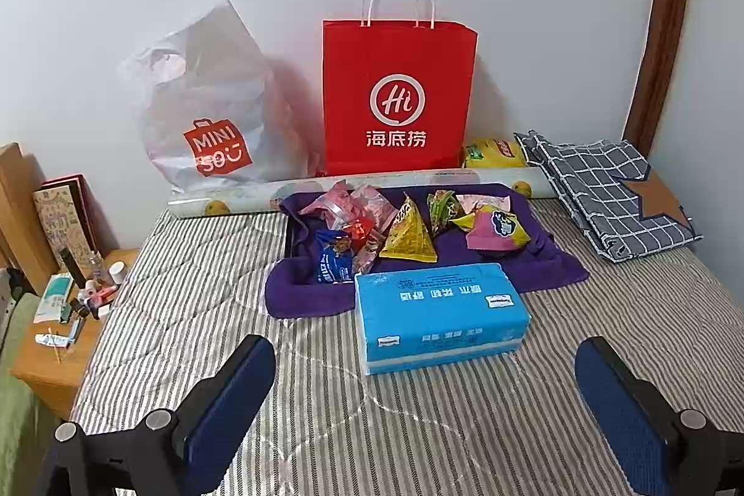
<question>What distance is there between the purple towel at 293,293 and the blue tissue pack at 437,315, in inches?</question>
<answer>6 in</answer>
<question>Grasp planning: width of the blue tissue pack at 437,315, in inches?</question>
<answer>4 in</answer>
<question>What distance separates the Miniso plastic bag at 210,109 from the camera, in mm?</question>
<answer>449 mm</answer>
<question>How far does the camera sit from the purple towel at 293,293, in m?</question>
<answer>0.37 m</answer>
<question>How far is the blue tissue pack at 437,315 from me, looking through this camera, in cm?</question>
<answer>33 cm</answer>
